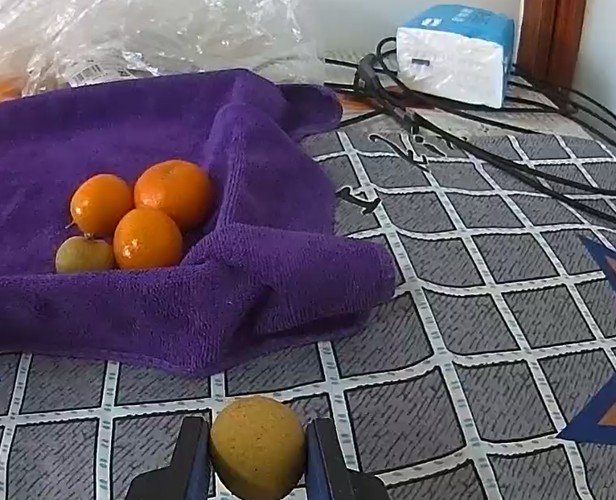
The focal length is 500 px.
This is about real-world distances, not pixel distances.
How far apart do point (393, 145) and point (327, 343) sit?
0.535ft

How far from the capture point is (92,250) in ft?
0.66

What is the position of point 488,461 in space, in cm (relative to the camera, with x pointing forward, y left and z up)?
(14.4, -6.0, -6.6)

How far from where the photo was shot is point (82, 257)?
0.651 ft

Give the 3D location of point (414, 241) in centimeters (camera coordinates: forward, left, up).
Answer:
(23.3, -5.1, 0.5)

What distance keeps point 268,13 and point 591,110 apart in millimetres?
325

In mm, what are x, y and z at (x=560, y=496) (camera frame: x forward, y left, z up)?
(137, -88, -79)

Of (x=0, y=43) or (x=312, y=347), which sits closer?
(x=312, y=347)

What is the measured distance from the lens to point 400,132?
0.33 meters

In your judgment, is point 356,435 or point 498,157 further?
point 498,157

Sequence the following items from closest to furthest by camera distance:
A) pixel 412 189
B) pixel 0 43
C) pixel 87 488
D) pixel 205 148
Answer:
pixel 87 488 < pixel 412 189 < pixel 205 148 < pixel 0 43

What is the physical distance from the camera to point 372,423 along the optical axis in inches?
6.39

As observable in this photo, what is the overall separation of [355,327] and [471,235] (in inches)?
3.50

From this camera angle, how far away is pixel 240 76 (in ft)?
1.05

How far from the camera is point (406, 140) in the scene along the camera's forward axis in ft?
1.05

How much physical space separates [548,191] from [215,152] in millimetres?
202

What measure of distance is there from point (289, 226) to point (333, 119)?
0.437ft

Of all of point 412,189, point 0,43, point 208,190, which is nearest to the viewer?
point 208,190

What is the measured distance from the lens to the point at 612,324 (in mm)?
198

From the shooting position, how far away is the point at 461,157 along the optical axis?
30.9 centimetres

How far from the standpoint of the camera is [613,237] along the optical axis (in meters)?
0.25

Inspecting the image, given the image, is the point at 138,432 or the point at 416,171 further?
the point at 416,171

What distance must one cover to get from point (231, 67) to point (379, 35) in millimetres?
190
